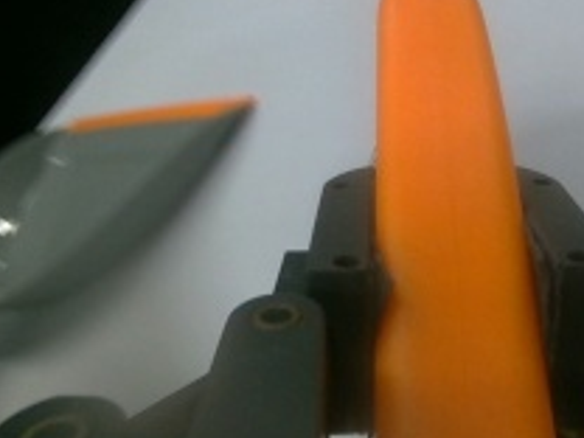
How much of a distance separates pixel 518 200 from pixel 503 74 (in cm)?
15.4

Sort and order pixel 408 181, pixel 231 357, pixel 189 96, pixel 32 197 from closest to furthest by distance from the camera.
pixel 231 357 → pixel 408 181 → pixel 189 96 → pixel 32 197

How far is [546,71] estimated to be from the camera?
210mm

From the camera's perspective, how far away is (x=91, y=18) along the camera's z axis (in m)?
0.88

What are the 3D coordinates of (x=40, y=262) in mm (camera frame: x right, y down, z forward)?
(-131, 22, 347)

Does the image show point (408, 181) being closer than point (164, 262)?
Yes

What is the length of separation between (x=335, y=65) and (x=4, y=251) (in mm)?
217

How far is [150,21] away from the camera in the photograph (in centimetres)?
48.8

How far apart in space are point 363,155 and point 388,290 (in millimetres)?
167

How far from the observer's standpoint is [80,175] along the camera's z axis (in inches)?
15.10

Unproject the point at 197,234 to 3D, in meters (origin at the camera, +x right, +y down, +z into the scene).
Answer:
(-0.040, 0.006, 0.280)

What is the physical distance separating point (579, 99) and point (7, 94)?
0.78 metres

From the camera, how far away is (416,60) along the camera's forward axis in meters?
0.09

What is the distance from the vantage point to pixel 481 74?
0.09 m

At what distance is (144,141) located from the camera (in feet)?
1.16

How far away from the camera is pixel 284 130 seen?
0.29m

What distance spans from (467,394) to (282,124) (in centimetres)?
23.2

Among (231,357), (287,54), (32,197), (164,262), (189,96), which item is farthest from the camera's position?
(32,197)

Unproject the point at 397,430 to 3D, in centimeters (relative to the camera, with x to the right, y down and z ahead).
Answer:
(1.2, 2.5, 7.1)

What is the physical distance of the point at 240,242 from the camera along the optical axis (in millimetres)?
259

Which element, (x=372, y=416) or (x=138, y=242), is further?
(x=138, y=242)

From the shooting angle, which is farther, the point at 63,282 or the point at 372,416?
the point at 63,282

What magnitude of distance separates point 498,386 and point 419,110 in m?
0.04
